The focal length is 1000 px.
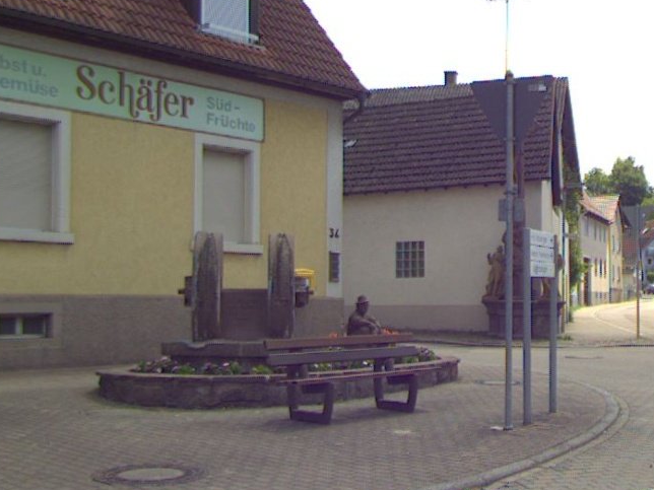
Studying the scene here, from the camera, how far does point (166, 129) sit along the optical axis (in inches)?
645

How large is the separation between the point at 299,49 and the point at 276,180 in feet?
7.79

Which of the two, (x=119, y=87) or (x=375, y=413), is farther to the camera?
(x=119, y=87)

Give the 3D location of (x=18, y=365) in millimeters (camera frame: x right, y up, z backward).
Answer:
(-4100, -1589, -14348)

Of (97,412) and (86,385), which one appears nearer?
(97,412)

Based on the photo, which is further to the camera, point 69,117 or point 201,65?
point 201,65

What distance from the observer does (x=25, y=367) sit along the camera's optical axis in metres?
14.0

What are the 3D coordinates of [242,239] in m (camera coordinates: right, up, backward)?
(-1.37, 0.06, -17.29)

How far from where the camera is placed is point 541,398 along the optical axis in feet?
34.9

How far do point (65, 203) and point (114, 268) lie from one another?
1178 millimetres

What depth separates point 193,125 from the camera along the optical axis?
16.7 m

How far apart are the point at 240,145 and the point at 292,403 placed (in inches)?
327

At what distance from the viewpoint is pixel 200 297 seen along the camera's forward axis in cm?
1196

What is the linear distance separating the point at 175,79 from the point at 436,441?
9808mm

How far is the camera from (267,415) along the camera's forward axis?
969cm

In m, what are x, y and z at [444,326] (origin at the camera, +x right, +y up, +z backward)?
(3.17, -2.10, -26.57)

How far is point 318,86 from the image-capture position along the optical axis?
1839 cm

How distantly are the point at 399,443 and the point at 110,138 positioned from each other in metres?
8.98

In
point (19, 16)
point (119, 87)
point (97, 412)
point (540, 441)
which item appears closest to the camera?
point (540, 441)

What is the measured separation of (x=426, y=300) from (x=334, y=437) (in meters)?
19.4

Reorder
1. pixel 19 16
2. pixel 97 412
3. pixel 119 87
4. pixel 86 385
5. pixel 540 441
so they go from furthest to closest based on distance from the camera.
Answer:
pixel 119 87 → pixel 19 16 → pixel 86 385 → pixel 97 412 → pixel 540 441

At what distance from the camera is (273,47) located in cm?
1788

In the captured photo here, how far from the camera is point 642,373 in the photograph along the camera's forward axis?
558 inches
